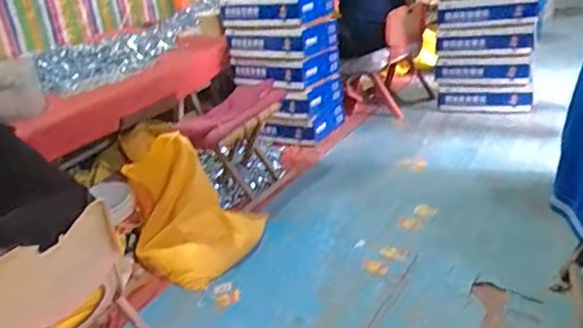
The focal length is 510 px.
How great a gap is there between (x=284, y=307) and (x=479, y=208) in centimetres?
71.1

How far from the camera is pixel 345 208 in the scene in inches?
67.24

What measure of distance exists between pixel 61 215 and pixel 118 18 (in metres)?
1.453

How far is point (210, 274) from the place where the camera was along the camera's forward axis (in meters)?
1.458

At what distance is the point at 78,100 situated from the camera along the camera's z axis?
1653 mm

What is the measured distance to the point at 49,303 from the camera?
90.2 centimetres

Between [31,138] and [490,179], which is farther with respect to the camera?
[490,179]

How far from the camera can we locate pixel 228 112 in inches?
68.43

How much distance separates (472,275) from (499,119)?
1.083 meters

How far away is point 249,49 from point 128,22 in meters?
0.684

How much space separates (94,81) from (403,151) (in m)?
1.168

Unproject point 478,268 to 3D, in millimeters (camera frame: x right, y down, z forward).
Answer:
(508, 283, 1378)

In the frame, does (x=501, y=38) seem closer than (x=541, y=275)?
No

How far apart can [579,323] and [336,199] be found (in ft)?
2.672

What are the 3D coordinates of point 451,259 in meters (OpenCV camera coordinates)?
(0.449, 0.270, 1.431)

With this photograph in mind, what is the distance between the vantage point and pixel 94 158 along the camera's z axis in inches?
79.96

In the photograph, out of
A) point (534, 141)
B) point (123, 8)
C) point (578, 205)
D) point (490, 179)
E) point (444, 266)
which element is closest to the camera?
point (578, 205)

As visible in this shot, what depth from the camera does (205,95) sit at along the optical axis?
2.150 m

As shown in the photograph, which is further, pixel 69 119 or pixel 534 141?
pixel 534 141

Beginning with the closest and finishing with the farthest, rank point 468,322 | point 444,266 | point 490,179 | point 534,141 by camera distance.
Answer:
point 468,322 → point 444,266 → point 490,179 → point 534,141

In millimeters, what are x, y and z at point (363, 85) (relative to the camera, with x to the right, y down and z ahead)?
(357, -388, 2523)

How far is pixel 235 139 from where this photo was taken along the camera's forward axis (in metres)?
1.645

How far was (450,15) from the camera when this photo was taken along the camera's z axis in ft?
6.891
